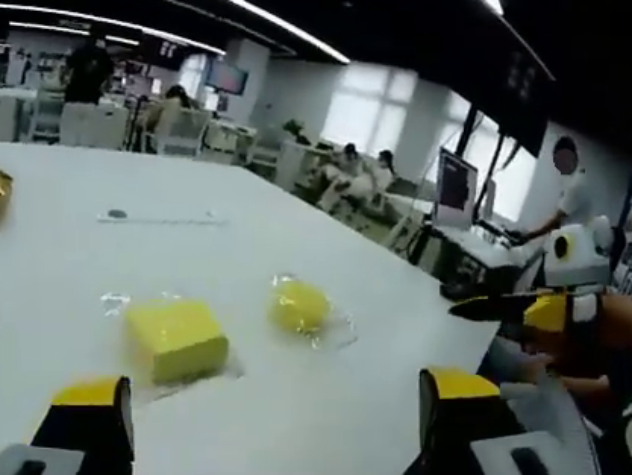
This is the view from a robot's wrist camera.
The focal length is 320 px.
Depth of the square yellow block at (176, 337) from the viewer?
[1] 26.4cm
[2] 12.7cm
1

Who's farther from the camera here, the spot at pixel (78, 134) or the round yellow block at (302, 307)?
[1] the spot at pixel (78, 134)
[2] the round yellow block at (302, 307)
1

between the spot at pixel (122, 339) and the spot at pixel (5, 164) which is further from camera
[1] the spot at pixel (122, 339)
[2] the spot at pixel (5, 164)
2

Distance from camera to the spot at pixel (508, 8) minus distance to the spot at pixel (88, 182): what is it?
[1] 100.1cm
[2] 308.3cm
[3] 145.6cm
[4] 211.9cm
3

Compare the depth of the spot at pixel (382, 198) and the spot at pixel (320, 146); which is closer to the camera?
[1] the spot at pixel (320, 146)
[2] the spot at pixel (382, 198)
2

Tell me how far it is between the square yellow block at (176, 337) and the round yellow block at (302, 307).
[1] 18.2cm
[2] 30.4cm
1

